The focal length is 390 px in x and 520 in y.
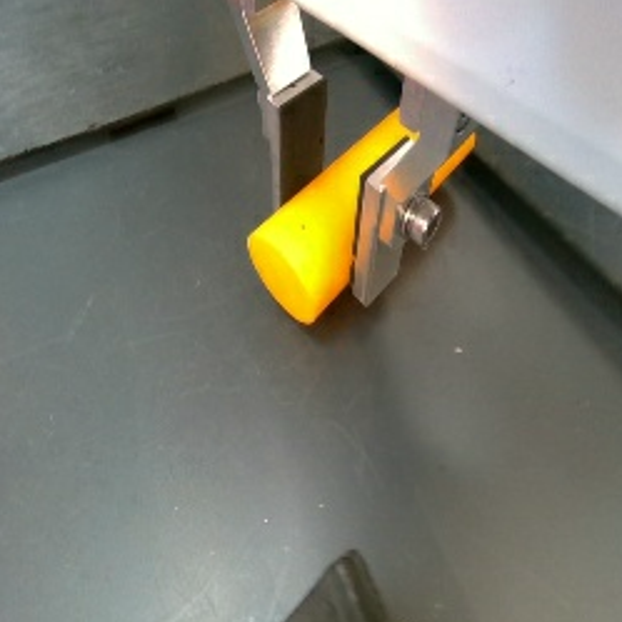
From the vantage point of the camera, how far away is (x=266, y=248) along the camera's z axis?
138mm

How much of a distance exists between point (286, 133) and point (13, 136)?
0.15 m

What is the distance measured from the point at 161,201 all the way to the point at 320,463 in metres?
0.12

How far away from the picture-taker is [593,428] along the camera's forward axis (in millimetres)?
123

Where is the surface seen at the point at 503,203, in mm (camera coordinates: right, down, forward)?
(85, -36, 174)

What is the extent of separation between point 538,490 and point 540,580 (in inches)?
0.75

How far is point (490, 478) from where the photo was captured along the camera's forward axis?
0.383 feet

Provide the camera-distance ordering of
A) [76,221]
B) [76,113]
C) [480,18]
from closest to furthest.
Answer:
1. [480,18]
2. [76,221]
3. [76,113]

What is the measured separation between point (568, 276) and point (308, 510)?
0.400 feet

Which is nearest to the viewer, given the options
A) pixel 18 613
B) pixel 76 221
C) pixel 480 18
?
pixel 480 18

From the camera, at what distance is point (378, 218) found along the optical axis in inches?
4.57

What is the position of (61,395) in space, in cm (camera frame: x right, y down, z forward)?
(-8.8, 2.3, 13.6)

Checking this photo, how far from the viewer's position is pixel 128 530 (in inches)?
4.44

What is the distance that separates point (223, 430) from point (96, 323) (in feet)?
0.22

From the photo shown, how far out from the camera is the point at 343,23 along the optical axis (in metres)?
0.09

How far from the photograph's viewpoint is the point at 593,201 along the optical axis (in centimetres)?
14.4

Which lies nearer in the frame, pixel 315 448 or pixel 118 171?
pixel 315 448

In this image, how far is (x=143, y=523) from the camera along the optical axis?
0.11 metres

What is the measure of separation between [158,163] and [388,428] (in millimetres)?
155

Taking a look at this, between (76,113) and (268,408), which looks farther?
(76,113)

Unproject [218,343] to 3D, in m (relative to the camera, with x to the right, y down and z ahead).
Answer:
(-0.034, 0.009, 0.145)

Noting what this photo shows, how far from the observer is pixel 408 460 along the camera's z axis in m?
0.12

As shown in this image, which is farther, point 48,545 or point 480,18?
point 48,545
